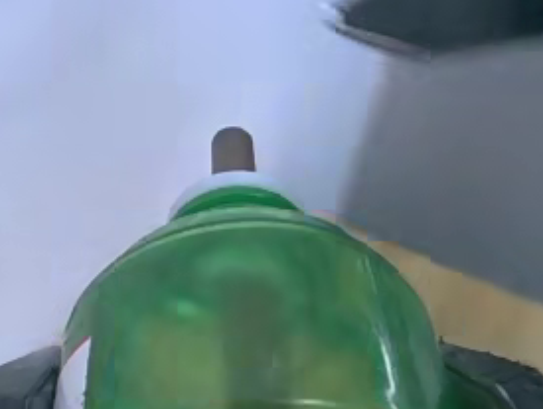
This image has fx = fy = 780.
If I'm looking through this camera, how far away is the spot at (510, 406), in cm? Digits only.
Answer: 7.4
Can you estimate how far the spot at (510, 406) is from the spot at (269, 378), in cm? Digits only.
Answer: 2.4
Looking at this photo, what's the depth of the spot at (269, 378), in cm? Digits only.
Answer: 6.6
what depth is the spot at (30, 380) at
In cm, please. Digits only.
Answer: 7.8
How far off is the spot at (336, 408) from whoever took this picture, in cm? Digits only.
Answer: 6.5
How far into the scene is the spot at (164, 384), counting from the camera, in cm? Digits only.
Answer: 6.7
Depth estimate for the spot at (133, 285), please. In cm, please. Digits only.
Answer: 7.8
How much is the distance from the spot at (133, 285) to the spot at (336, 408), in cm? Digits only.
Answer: 2.5
